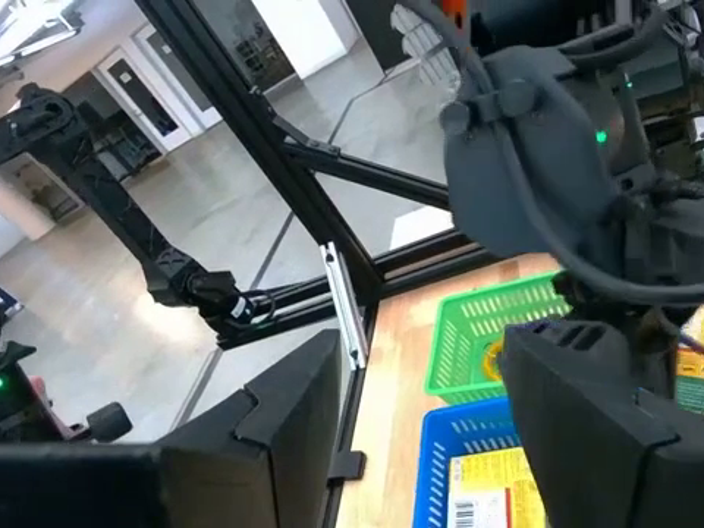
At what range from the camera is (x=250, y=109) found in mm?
488

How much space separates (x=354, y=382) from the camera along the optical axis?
0.534 metres

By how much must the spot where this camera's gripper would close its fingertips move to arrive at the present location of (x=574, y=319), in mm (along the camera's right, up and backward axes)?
(95, -8, -121)

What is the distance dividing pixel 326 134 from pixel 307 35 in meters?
1.253

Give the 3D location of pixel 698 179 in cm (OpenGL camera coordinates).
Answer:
(33.9, 8.2, -44.3)

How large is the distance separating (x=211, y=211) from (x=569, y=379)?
425.7 centimetres

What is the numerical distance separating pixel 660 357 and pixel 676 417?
0.220 meters

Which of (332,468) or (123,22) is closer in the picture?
(332,468)

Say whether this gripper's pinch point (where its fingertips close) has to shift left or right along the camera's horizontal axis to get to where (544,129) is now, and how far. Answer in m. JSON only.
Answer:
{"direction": "right", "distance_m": 0.051}

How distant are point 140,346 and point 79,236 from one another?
286.4cm

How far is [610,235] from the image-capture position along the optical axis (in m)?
0.167

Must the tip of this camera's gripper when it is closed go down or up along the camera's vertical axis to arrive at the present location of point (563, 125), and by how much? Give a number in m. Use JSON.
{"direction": "up", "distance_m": 0.066}

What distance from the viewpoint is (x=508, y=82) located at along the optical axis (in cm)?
16.2

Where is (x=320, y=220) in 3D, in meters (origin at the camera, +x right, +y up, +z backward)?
(-0.036, 0.051, -0.560)

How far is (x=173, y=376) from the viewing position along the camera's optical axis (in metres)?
2.317

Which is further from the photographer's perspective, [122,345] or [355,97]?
[355,97]

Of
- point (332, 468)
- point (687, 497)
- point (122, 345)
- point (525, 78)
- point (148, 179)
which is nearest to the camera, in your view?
point (687, 497)

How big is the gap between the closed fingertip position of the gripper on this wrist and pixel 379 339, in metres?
0.464

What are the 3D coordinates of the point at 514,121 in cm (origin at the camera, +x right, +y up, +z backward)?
(5.7, 5.0, -16.4)

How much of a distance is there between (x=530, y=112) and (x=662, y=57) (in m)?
0.317

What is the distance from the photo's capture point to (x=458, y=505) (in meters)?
0.326

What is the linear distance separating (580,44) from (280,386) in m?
0.178

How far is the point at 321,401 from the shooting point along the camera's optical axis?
83 mm

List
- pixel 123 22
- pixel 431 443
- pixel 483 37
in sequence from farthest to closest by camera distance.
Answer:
1. pixel 123 22
2. pixel 431 443
3. pixel 483 37

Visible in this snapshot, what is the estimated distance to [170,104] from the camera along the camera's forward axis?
4.699 metres

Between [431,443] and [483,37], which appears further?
[431,443]

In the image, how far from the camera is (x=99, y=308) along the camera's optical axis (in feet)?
11.926
